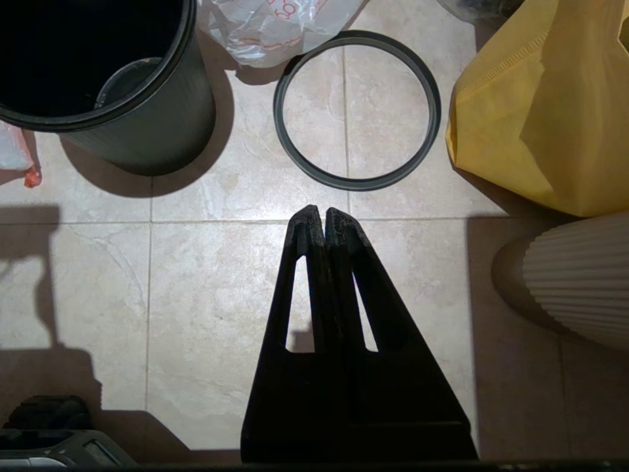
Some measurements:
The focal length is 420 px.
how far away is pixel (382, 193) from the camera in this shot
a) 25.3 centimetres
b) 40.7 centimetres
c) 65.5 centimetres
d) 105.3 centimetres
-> c) 65.5 centimetres
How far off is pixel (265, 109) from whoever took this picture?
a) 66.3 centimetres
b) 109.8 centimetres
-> a) 66.3 centimetres
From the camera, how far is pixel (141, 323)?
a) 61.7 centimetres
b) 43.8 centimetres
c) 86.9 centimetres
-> a) 61.7 centimetres
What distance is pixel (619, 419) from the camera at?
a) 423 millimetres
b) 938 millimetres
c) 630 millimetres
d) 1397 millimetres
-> c) 630 millimetres
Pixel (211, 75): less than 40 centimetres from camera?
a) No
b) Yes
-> a) No
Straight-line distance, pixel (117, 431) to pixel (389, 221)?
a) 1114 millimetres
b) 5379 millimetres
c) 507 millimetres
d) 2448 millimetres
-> c) 507 millimetres
